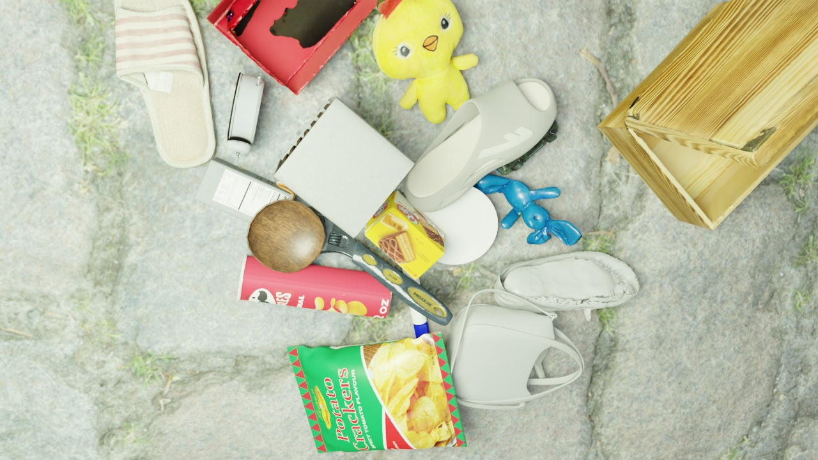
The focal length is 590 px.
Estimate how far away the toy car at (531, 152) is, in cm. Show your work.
Opposite edges: (501, 174), (558, 126)
True size: about 11.5 cm
Apparent size = sqrt((558 - 501)^2 + (174 - 126)^2) = 75 px
Depth = focal length * true size / apparent size = 590 * 11.5 / 75 = 90.5 cm
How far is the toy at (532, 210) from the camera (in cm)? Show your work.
Opposite edges: (474, 185), (581, 236)
True size: about 18.4 cm
Apparent size = sqrt((581 - 474)^2 + (236 - 185)^2) = 119 px
Depth = focal length * true size / apparent size = 590 * 18.4 / 119 = 91.2 cm
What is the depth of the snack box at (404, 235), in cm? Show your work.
Opposite edges: (378, 209), (433, 264)
True size: about 11.6 cm
Apparent size = sqrt((433 - 378)^2 + (264 - 209)^2) = 78 px
Depth = focal length * true size / apparent size = 590 * 11.6 / 78 = 87.7 cm
